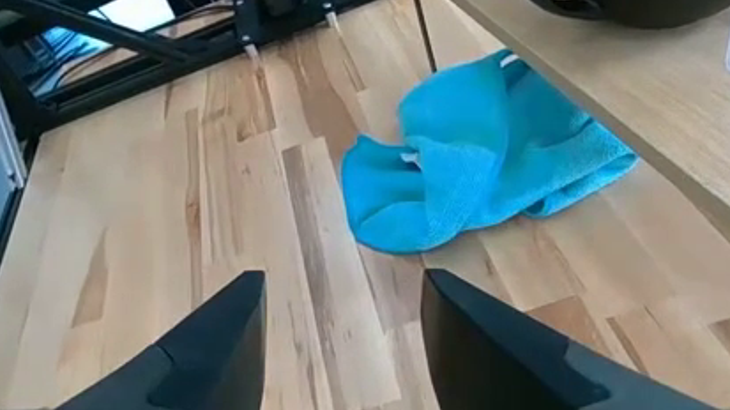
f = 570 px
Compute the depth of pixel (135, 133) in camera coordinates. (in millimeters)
Pixel (135, 133) sits about 659 millimeters away.
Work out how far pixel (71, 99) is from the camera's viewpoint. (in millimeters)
Estimated at 732 millimeters.
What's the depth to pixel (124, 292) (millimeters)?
Its depth is about 484 millimeters.
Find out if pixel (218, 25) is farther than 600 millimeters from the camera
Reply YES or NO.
YES
